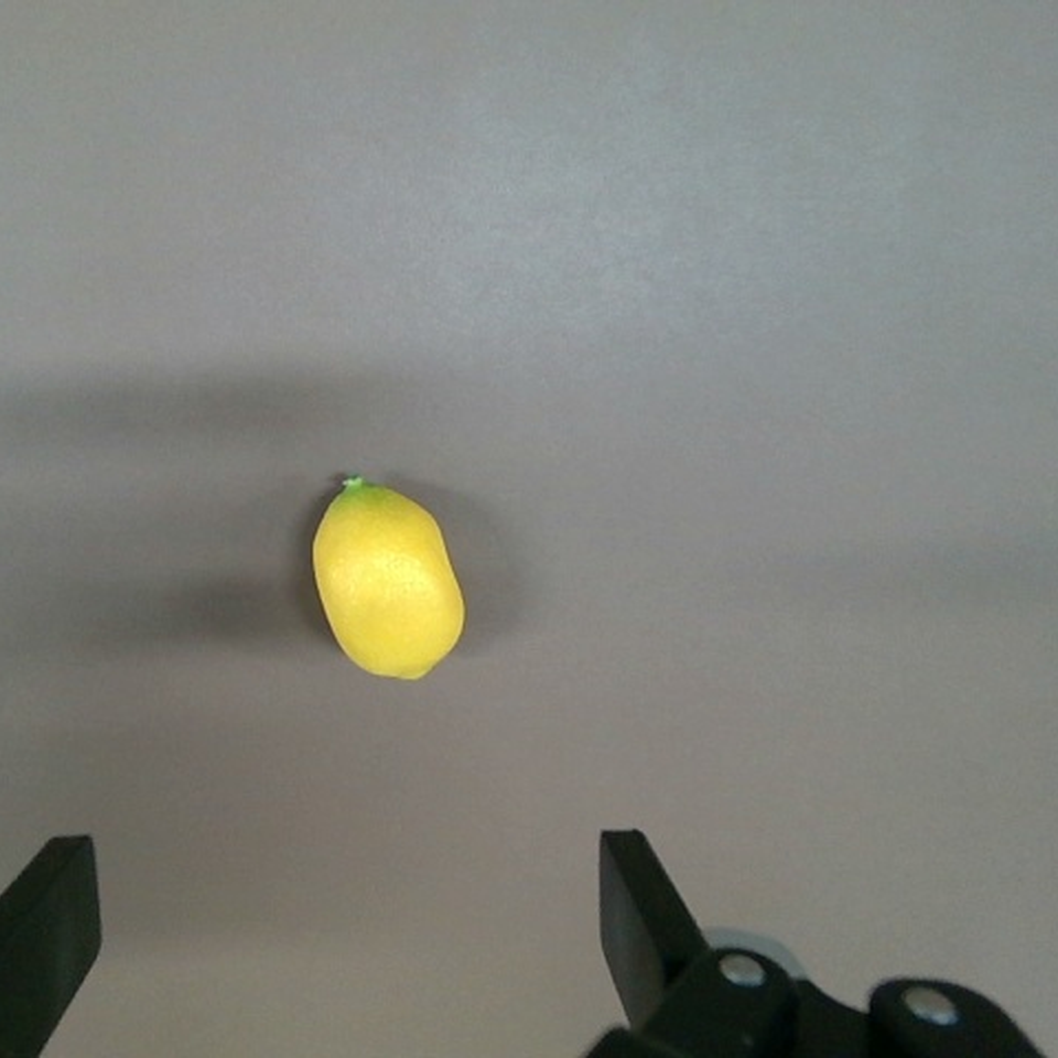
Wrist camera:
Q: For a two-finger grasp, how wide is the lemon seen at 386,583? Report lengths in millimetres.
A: 60mm
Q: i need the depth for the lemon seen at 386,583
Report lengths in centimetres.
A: 35.4cm
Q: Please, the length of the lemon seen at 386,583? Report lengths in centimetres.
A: 9.4cm
